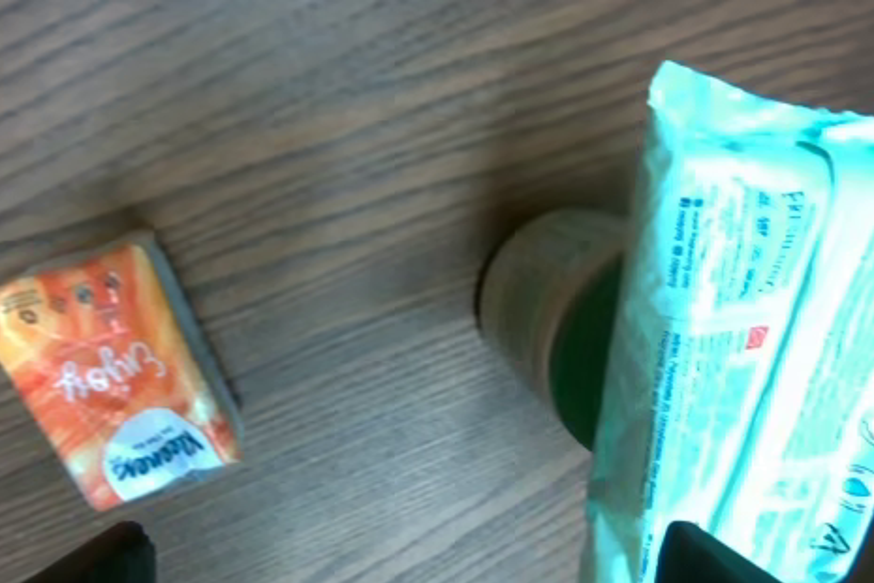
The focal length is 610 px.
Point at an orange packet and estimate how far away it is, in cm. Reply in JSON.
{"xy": [87, 330], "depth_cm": 16.9}
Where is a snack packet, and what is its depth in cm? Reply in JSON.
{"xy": [811, 213], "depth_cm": 11.3}
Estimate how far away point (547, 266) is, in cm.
17.9
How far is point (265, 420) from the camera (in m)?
0.220
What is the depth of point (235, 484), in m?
0.227
